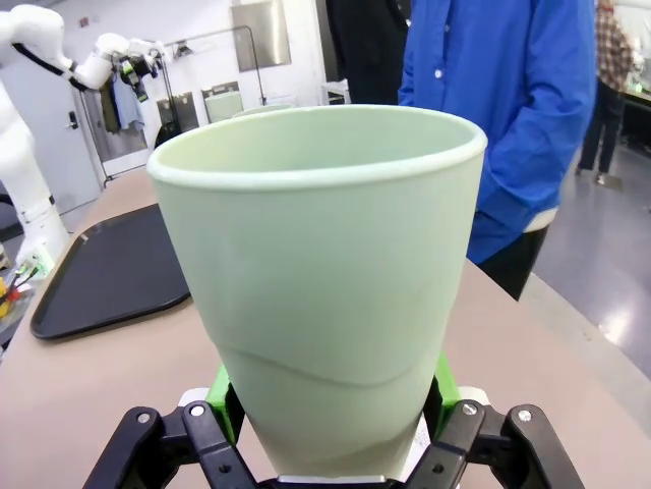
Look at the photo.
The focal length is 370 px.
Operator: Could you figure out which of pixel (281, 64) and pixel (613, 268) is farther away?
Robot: pixel (281, 64)
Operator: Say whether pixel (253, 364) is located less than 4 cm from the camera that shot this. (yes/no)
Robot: No.
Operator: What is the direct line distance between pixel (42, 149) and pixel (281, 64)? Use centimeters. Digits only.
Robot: 296
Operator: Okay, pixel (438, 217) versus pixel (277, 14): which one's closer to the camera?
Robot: pixel (438, 217)
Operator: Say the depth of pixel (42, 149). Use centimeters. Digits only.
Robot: 319
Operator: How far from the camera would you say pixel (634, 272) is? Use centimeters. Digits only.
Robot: 164
